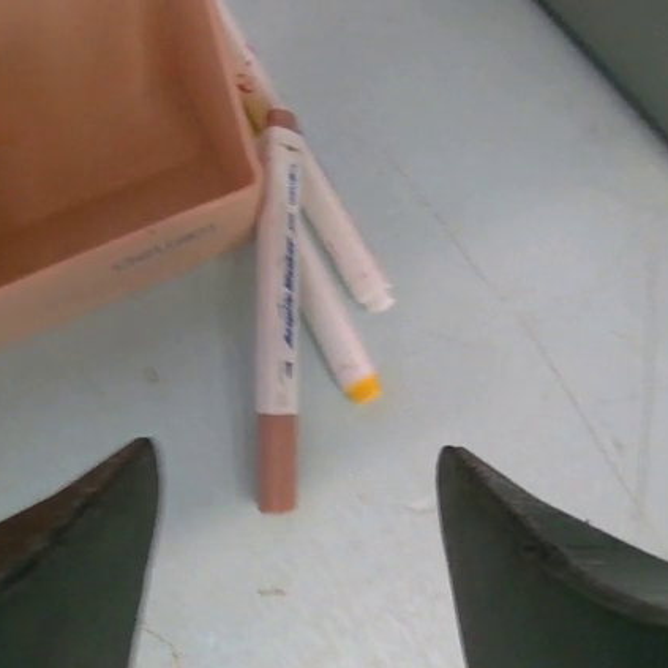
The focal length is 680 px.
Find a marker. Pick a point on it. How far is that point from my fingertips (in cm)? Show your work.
Where the fingertips would meet: at (294, 462), depth: about 14.9 cm
Marker: at (277, 228), depth: about 20.5 cm
Forward = object depth - fingertip depth = 20.5 - 14.9 = 5.6 cm
Right of the fingertips: about -0.6 cm
Down from the fingertips: about -6.4 cm
Distance = sqrt(forward^2 + right^2 + down^2) = sqrt(5.6^2 + (-0.6)^2 + (-6.4)^2) = 8.5 cm
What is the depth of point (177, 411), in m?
0.214
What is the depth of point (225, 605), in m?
0.208
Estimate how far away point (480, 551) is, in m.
0.105
